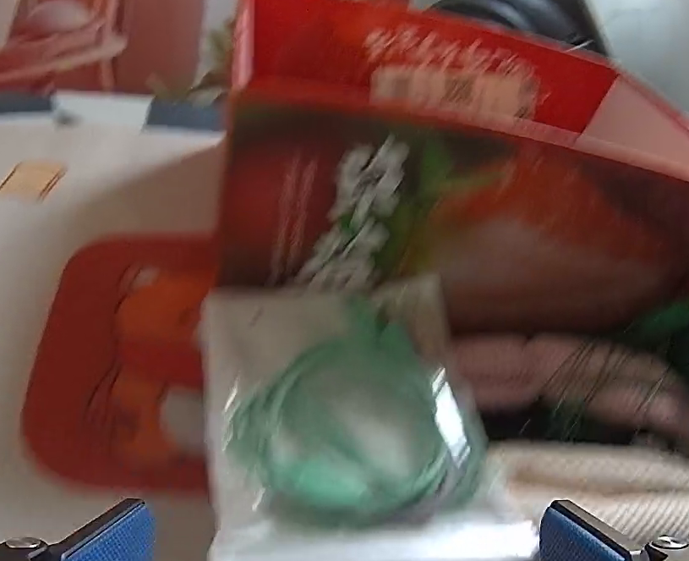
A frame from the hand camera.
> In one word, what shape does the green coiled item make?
Circle
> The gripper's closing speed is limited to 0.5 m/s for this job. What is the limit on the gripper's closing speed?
The closing speed is limited to 0.5 m/s.
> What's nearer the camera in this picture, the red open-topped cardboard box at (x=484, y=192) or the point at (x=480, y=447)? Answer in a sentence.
It's the point at (x=480, y=447).
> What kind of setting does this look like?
A cluttered indoor space
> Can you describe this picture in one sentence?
A blurry view shows a clear plastic bag with a coil of green cord or wire in front of a red printed box, with blue-padded gripper tips at the bottom corners.
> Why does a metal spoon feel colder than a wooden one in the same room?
Metal conducts heat away from your hand faster than wood does.
